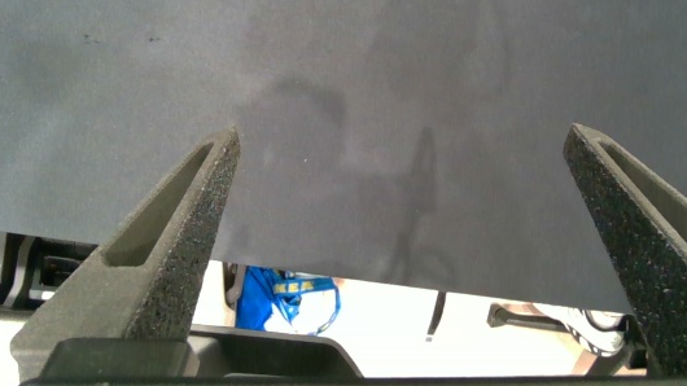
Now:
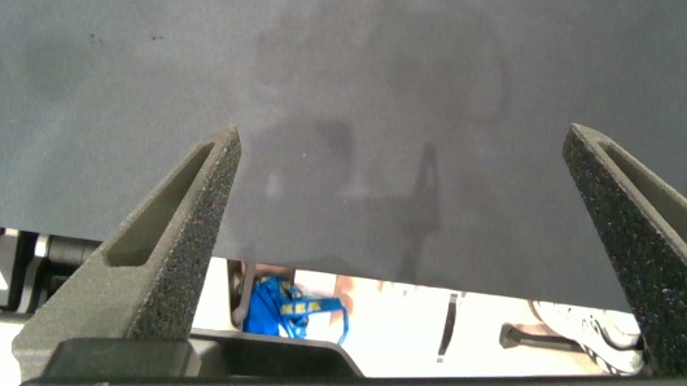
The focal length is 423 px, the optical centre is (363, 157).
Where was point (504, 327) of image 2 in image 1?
[492, 306]
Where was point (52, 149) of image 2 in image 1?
[47, 153]
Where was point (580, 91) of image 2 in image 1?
[584, 98]
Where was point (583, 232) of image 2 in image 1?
[580, 237]
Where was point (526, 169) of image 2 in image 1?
[527, 175]
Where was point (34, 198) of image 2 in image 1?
[30, 202]
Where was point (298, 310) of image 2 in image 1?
[291, 289]
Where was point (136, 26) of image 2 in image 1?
[133, 27]
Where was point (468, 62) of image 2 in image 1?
[473, 68]
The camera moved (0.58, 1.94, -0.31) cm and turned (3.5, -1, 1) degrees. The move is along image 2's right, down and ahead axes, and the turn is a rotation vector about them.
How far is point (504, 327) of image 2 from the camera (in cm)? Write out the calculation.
Match in image 1: (492, 306)
Lens distortion: small
With the camera's turn undone = (492, 306) rotated by (-3.5, 1, -1) degrees = (506, 334)
Parallax in y = 334 - 327 = 7 px, too small to triangulate
Depth ≈ 110.7 cm
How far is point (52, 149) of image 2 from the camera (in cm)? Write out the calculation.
Match in image 1: (47, 153)
Lens distortion: small
With the camera's turn undone = (47, 153) rotated by (-3.5, 1, -1) degrees = (58, 184)
Parallax in y = 184 - 149 = 35 px
Pixels from centre = 184 - 157 = 27 px
Depth = (focal length × move down - pixels from centre × move ahead) / parallax = (423 × 1.94 - 27 × (-0.31)) / 35 = (820.62 - (-8.37)) / 35 = 828.99 / 35 = 23.7 cm
